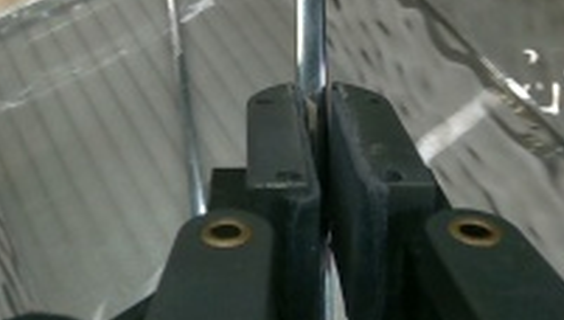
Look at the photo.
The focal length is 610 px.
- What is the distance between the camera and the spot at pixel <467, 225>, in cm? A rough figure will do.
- Its depth is about 7 centimetres.
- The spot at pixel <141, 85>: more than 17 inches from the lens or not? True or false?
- False
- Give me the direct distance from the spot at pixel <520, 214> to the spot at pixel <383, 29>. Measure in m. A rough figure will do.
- I'd say 0.08 metres.
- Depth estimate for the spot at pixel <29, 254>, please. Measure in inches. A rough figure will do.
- Its depth is about 9 inches.
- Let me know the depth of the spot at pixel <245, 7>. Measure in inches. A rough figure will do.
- 11 inches.
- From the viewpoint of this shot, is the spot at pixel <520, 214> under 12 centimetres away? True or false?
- False
